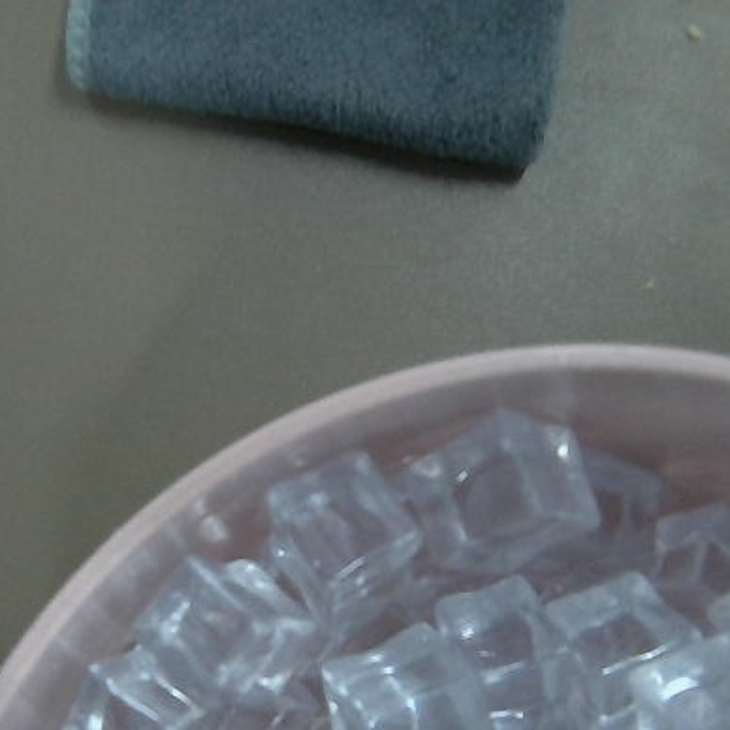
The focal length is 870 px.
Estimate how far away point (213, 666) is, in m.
0.165
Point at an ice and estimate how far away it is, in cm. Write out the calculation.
Location: (616, 625)
Edges: (570, 680), (696, 634)
Size in pixels = √((696 - 570)² + (680 - 634)²) = 134 px
True size ≈ 2.7 cm
Depth = focal length · true size / size in pixels = 870 · 2.7 / 134 = 17.5 cm
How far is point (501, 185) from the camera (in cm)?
22.8
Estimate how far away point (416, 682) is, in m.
0.167
